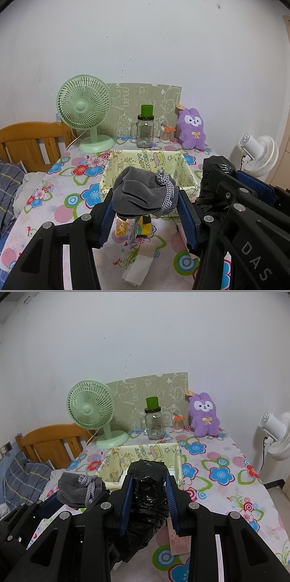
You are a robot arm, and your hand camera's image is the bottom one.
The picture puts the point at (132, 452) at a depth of 0.397 metres.
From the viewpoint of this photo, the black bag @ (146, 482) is 0.108 metres away.
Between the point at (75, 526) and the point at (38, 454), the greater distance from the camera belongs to the point at (38, 454).
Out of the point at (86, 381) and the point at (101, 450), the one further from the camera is the point at (101, 450).
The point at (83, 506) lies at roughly 0.117 metres from the camera.
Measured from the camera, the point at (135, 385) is 0.668 metres away.
